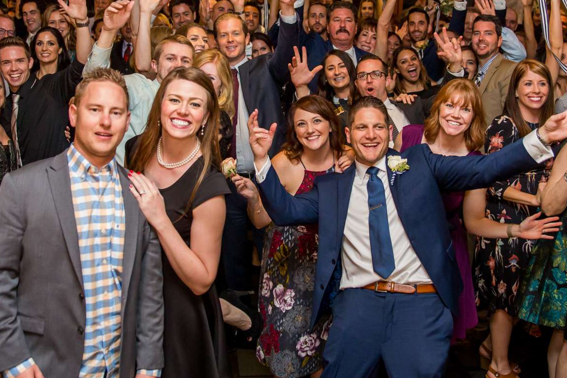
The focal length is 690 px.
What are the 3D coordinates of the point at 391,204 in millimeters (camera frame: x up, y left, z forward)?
(-58, -428, 2739)

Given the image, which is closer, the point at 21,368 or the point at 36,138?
the point at 21,368

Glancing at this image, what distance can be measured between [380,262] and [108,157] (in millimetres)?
1189

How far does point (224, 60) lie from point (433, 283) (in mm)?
1544

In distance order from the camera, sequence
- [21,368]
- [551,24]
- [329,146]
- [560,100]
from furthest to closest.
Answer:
[551,24]
[560,100]
[329,146]
[21,368]

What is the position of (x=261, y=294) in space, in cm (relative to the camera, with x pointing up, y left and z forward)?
(-48, 10, 324)

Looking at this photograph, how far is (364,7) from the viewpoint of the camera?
7.05 meters

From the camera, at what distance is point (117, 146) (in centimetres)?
203

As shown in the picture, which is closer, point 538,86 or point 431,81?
point 538,86

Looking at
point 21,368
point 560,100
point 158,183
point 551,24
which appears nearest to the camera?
point 21,368

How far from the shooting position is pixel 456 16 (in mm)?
5298

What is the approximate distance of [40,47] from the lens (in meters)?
4.08

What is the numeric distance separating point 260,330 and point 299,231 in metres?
1.12

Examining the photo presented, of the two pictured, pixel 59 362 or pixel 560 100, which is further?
pixel 560 100

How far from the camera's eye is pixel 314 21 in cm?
606

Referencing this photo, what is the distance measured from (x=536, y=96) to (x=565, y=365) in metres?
1.26

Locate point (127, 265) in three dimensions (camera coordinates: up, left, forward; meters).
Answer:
(-0.23, 0.47, 2.13)

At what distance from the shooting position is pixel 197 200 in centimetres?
229

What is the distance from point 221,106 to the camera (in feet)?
11.7

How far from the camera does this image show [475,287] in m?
3.62

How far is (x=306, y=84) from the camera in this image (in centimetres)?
404

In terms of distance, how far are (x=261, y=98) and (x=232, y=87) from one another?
28 centimetres

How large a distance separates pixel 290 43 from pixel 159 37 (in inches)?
37.6
